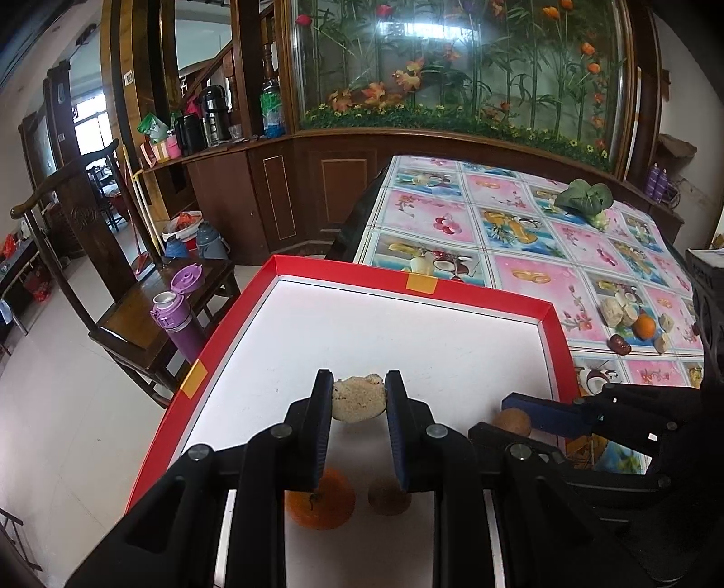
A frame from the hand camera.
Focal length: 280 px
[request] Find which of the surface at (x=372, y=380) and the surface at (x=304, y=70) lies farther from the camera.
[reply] The surface at (x=304, y=70) is more distant.
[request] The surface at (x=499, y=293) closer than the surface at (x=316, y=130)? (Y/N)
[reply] Y
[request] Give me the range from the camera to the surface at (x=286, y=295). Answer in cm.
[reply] Depth: 24.0 cm.
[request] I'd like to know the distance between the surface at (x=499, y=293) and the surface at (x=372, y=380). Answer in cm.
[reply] Somewhere around 15.5 cm.
